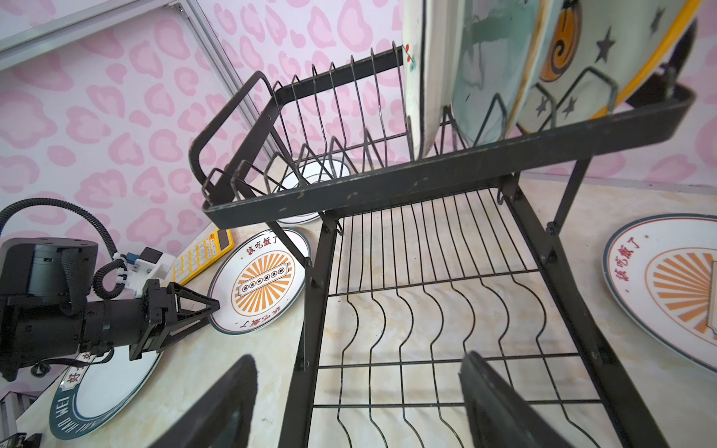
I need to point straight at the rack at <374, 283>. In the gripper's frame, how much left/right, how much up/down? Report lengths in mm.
right 30 mm and down 150 mm
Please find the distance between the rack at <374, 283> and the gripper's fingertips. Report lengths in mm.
277 mm
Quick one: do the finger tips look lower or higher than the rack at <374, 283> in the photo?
lower
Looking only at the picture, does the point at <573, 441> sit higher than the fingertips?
no
